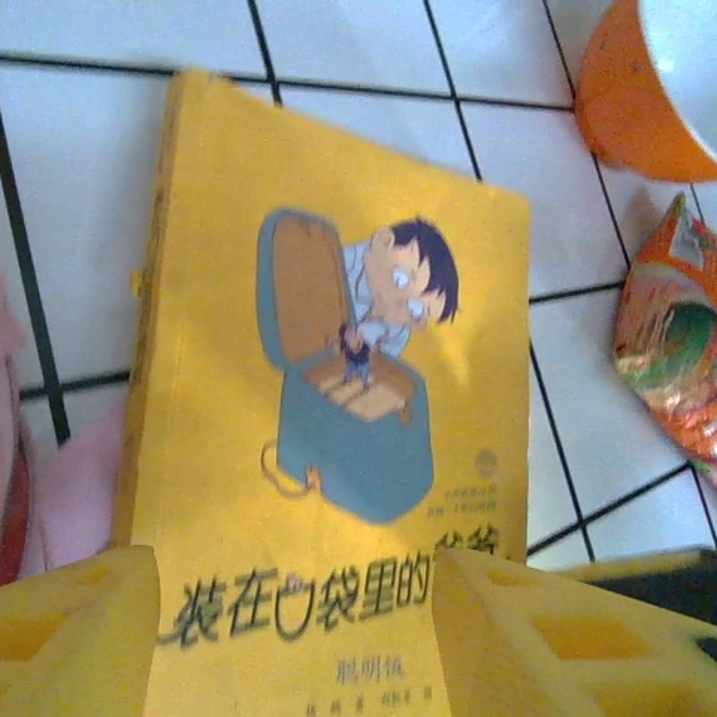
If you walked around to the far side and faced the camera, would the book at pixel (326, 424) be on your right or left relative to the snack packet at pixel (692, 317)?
right

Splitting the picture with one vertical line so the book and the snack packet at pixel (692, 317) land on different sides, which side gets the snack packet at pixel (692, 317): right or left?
right

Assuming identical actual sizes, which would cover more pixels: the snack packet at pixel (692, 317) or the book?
the book

